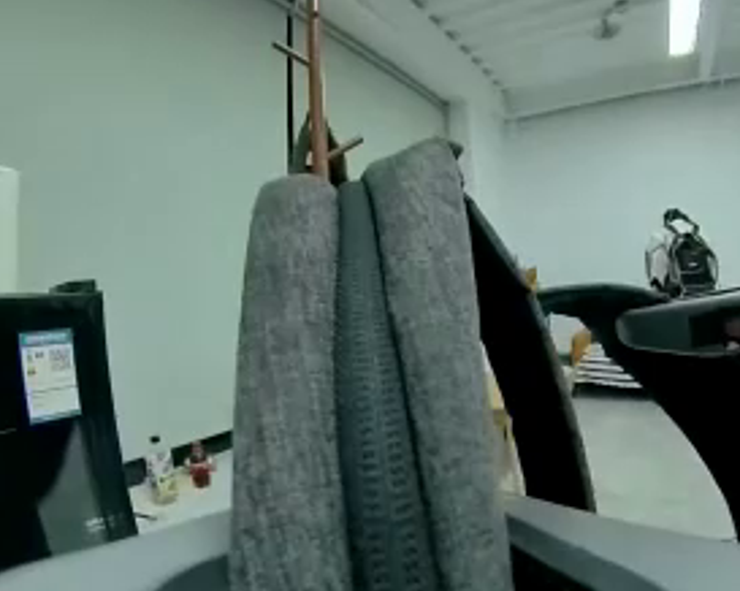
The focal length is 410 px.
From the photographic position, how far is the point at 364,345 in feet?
0.272

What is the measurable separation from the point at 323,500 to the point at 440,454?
0.075 ft

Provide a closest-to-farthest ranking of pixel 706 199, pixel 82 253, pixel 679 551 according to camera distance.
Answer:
pixel 679 551 → pixel 82 253 → pixel 706 199

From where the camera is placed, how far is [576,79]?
11.446ft

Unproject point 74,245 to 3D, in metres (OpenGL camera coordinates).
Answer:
(-0.916, 0.156, -1.116)

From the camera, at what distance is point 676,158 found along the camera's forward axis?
3258 mm

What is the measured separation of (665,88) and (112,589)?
4.684 metres

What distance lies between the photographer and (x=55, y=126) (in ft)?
3.363

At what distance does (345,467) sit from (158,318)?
150.4 centimetres

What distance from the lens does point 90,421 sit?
0.498 meters

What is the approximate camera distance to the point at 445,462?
7.2 centimetres

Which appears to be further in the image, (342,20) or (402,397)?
(342,20)

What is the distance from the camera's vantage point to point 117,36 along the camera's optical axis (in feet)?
3.727

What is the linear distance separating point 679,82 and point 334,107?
3.395 metres

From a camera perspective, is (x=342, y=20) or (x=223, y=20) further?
(x=342, y=20)

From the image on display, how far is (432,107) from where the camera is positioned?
10.527ft

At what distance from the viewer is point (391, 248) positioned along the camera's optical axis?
89 millimetres

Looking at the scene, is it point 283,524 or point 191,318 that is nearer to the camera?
point 283,524

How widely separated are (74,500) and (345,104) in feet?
7.398

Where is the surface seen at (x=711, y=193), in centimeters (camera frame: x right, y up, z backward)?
(321.5, 97.0, -311.4)

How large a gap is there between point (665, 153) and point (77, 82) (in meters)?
4.449

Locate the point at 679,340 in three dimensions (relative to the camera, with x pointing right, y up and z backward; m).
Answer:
(0.183, -0.027, -0.207)

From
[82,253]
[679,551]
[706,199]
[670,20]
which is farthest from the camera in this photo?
[706,199]
